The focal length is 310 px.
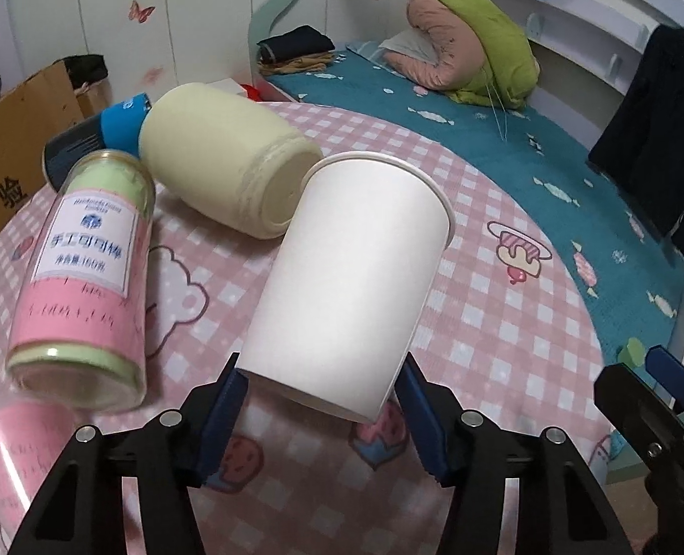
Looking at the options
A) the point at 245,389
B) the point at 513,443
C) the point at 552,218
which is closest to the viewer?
the point at 513,443

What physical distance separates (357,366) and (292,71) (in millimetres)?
1364

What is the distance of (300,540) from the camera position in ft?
0.28

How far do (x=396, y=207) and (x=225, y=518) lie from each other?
0.454 ft

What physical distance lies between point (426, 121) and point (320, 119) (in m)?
0.77

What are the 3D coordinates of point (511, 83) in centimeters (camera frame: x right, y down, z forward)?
(71.0, -79.5, 93.2)

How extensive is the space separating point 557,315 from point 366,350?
0.14m

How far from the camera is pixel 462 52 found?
899 millimetres

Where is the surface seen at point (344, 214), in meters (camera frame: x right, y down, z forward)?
(0.001, -0.021, 0.099)

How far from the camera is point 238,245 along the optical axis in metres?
0.17

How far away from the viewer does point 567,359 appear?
13.8 centimetres

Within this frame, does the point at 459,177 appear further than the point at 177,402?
Yes

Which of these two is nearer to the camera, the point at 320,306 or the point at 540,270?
the point at 320,306

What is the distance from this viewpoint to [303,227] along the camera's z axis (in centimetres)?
10.3

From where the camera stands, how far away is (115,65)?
820mm

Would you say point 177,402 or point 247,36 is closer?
point 177,402

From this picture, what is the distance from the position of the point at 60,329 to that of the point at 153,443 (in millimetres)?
54

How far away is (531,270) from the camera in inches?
6.88

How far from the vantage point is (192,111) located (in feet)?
0.45

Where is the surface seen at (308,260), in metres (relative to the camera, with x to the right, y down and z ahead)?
(-0.010, -0.005, 0.094)

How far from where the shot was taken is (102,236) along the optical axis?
100 mm

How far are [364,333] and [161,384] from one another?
0.10 metres

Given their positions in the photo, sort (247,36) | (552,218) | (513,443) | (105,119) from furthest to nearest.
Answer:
(247,36), (552,218), (105,119), (513,443)
